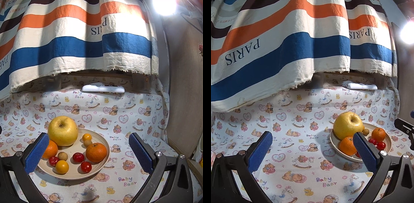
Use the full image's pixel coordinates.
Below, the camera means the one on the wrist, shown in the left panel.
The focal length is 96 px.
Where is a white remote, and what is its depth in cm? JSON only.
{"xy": [103, 89], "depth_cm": 29.8}
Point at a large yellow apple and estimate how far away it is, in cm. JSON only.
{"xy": [63, 131], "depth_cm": 22.4}
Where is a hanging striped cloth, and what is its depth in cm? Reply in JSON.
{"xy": [64, 46], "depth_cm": 22.6}
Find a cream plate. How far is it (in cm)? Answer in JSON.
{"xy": [75, 172], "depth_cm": 16.6}
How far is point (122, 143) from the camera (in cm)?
27.0
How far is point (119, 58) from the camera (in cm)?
22.7
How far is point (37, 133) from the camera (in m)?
0.305
